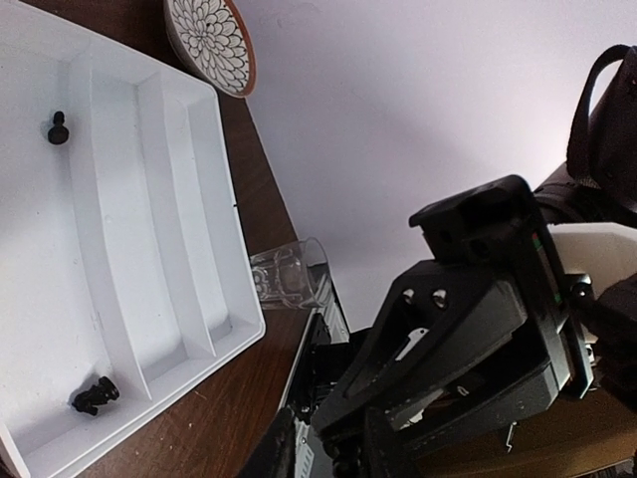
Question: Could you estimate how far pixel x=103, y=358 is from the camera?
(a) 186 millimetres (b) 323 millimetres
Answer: (a)

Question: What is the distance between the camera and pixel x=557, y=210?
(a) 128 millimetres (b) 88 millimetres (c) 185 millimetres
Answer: (a)

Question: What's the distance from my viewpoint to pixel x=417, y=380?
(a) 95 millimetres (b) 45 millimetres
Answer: (a)

